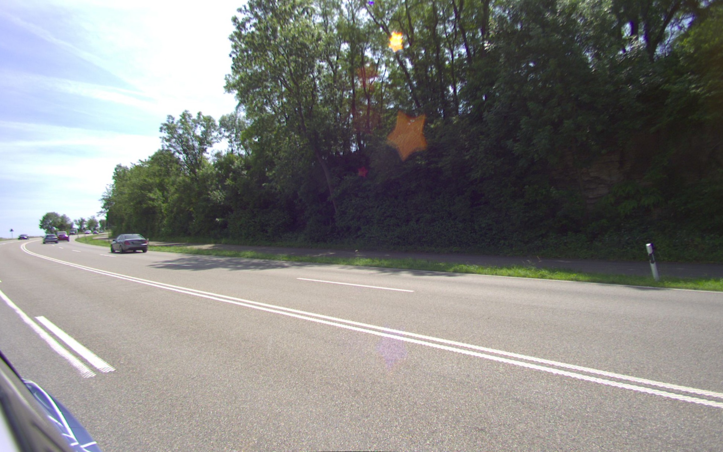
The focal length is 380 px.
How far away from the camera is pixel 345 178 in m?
26.5

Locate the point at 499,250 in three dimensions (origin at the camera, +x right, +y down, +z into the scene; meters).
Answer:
(7.37, 1.27, 19.24)

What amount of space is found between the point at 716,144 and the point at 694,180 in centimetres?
161

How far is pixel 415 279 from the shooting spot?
35.8ft

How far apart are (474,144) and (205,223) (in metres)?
32.5

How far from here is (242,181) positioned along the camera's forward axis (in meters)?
37.6

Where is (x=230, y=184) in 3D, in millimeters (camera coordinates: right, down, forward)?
(-12571, -3963, 37560)

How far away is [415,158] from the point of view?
21.8m

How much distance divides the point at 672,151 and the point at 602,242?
446 centimetres

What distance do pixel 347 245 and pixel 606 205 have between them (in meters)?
15.5

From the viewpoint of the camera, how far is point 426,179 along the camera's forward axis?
22.1 meters

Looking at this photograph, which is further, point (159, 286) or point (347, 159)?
point (347, 159)

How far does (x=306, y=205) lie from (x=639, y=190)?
21.7 metres

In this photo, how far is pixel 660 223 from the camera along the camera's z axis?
1594 cm

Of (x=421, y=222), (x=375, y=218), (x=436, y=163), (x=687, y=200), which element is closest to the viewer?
(x=687, y=200)

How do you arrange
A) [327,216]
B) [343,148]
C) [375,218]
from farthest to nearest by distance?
[327,216]
[343,148]
[375,218]

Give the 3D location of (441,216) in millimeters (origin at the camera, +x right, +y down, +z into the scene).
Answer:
(4898, -468, 21628)

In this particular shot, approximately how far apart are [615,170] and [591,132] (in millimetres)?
4720

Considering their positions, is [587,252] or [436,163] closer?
[587,252]

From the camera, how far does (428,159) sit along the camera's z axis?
21607 mm

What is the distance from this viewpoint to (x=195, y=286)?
10493 millimetres

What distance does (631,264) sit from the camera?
45.6 ft

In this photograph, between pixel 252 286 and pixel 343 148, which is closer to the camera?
pixel 252 286
